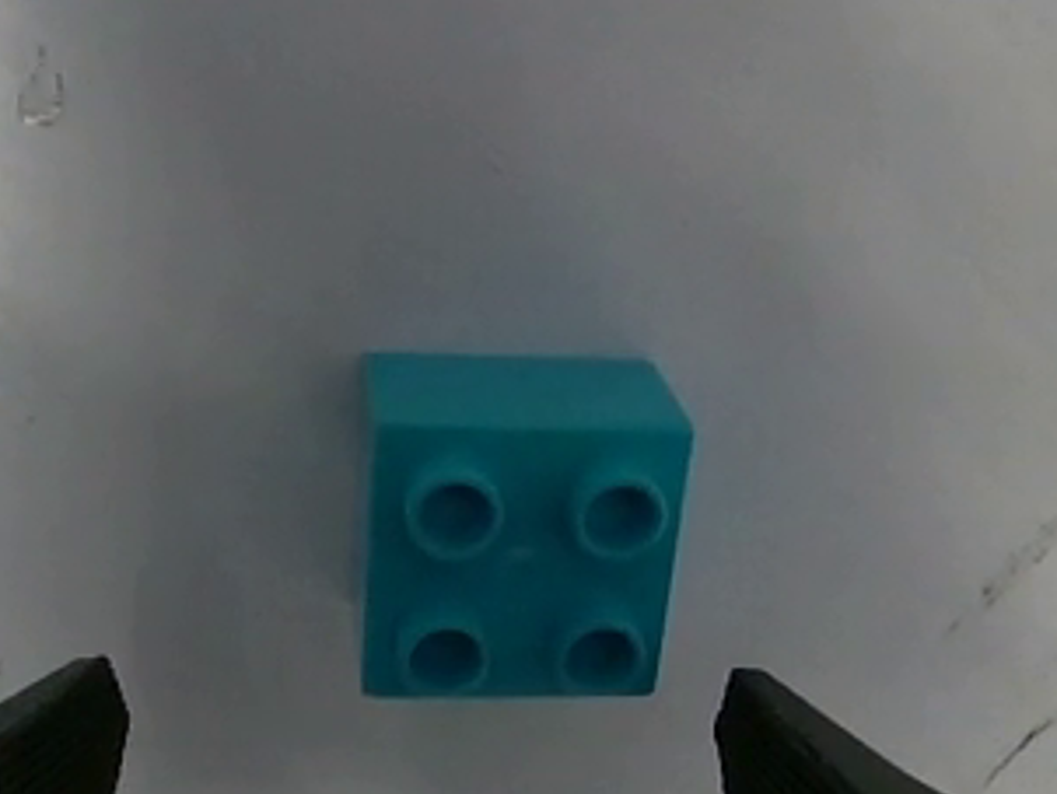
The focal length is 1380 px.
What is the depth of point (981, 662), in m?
0.169
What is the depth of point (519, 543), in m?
0.133
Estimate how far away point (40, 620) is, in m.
0.152
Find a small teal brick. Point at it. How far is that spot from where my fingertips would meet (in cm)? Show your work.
Where the fingertips would meet: at (412, 686), depth ≈ 14.9 cm
Small teal brick: at (523, 477), depth ≈ 13.0 cm
Forward = object depth - fingertip depth = 13.0 - 14.9 = -1.9 cm
Right of the fingertips ≈ 1.1 cm
Down from the fingertips ≈ -2.2 cm
Straight-line distance = √(forward² + right² + down²) = √((-1.9)² + 1.1² + (-2.2)²) = 3.1 cm
